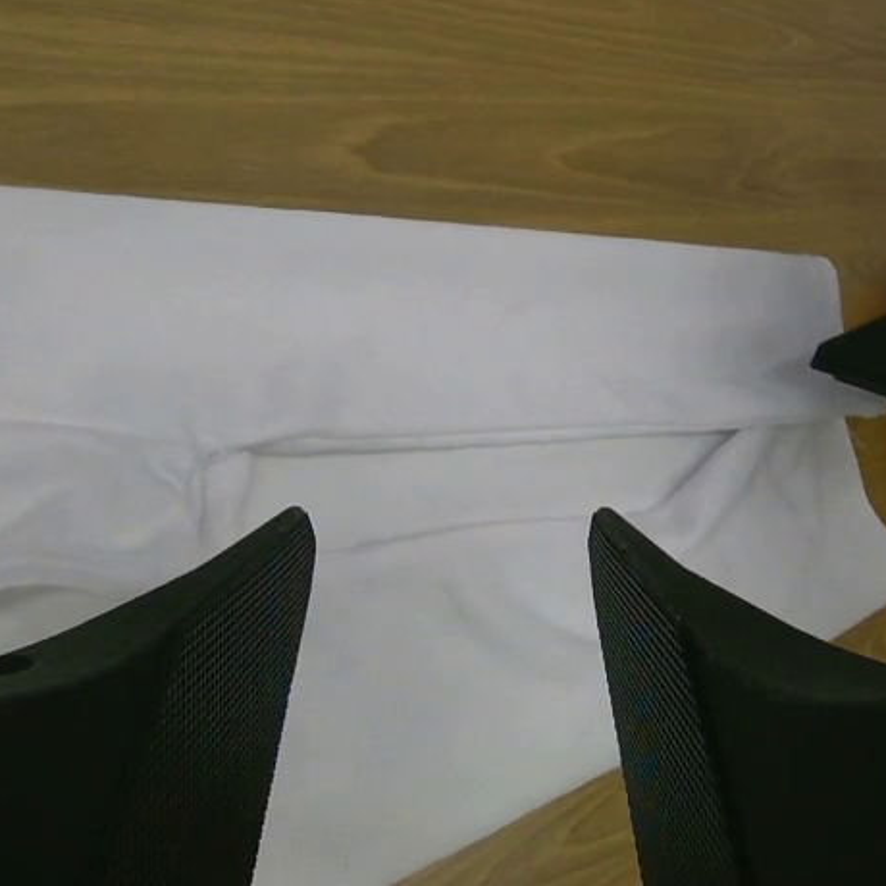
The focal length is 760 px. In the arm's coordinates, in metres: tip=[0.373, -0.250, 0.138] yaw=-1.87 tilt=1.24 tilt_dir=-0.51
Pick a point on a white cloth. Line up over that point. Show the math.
White cloth: at (103, 380)
Where the gripper would land: (271, 582)
Error right in the image ~ -0.058 m
Error up in the image ~ 0.057 m
Image right, in the arm's axes = (cos(yaw), sin(yaw)) = (cos(-1.87), sin(-1.87)) = (-0.295, -0.956)
Image up, in the arm's axes = (-sin(yaw), cos(yaw)) = (0.956, -0.295)
Move = error right * image right + error up * image up = -0.058 * (-0.295, -0.956) + 0.057 * (0.956, -0.295) = (0.072, 0.039) m
Goal = tip + move = (0.373, -0.250) + (0.072, 0.039) = (0.445, -0.211) m
Distance to move = sqrt(0.072**2 + 0.039**2) = 0.082 m
Lined up before the move (within 0.02 m)? 0.082 >= 0.02, so no
